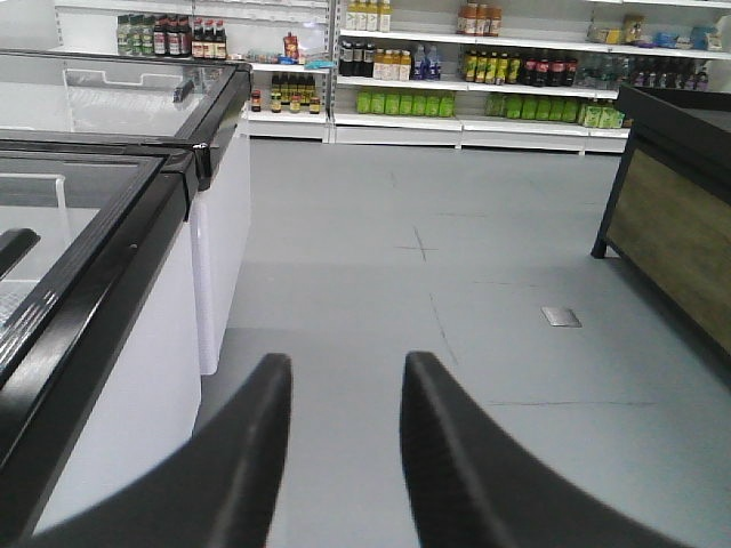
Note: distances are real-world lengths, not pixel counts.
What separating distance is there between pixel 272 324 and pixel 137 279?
1300mm

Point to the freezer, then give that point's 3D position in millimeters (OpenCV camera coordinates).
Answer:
(127, 389), at (-254, 160, 641)

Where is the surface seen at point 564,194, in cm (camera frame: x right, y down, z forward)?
(121.7, -31.0, 324.1)

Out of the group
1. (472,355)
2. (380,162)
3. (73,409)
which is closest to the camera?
(73,409)

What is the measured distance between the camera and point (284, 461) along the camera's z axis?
0.315 ft

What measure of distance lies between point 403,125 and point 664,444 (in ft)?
8.86

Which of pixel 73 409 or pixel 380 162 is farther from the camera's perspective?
pixel 380 162

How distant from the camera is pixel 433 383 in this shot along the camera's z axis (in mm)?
97

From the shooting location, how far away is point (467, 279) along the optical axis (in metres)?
2.29

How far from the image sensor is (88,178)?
81.2 cm

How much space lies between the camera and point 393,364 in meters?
1.76

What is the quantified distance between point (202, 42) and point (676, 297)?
9.861 feet

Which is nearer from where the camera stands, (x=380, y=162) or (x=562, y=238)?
(x=562, y=238)

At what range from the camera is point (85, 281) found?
554 mm

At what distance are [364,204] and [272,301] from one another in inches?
40.41

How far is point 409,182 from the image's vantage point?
3253 millimetres

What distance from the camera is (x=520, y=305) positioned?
212.9 cm

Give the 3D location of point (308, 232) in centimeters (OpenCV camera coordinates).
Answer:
(-19.9, -7.5, 257.8)
